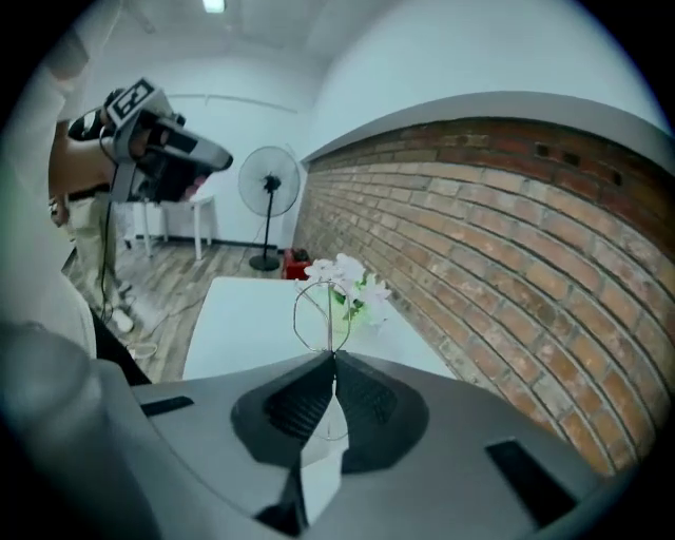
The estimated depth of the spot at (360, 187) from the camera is 83 centimeters.
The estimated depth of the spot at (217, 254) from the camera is 190 centimeters.
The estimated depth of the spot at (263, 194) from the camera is 163 centimeters.
